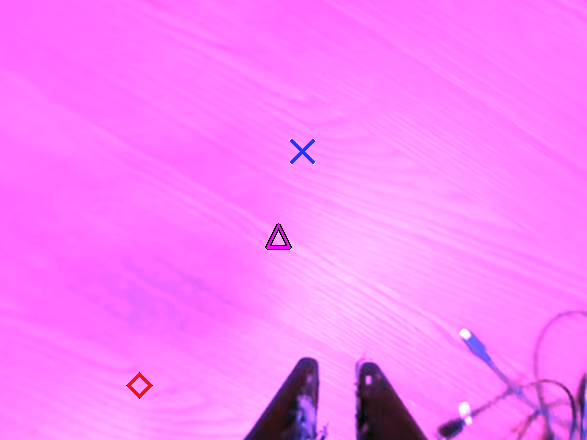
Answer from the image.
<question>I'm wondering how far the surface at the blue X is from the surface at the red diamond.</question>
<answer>9.8 inches.</answer>
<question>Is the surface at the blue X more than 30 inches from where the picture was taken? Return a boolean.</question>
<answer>False</answer>
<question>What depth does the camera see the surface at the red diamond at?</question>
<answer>15.3 inches.</answer>
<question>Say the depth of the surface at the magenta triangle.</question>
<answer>15.9 inches.</answer>
